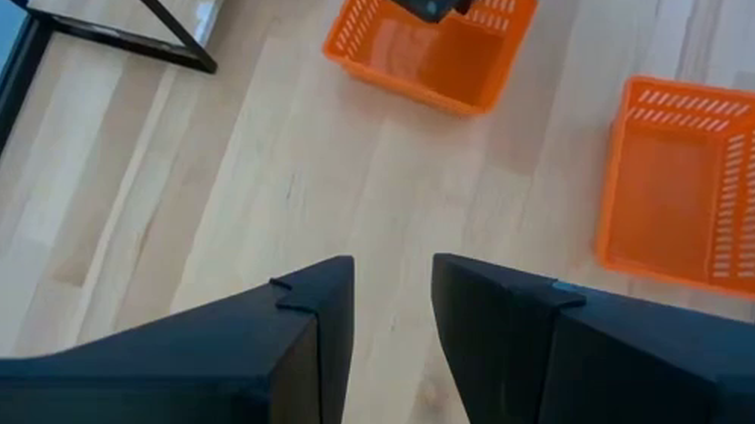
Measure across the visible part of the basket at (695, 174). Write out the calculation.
Actual size: about 16.4 cm
Opposite edges: (682, 282), (710, 89)
Apparent size = sqrt((710 - 682)^2 + (282 - 89)^2) = 195 px
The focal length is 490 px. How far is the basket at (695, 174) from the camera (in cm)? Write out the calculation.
Depth = focal length * actual size / apparent size = 490 * 16.4 / 195 = 41.2 cm
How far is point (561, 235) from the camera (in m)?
0.448
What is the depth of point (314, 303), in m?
0.065
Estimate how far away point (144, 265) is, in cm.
47.1
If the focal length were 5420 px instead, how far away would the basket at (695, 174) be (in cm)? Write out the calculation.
Depth = focal length * actual size / apparent size = 5420 * 16.4 / 195 = 455.8 cm
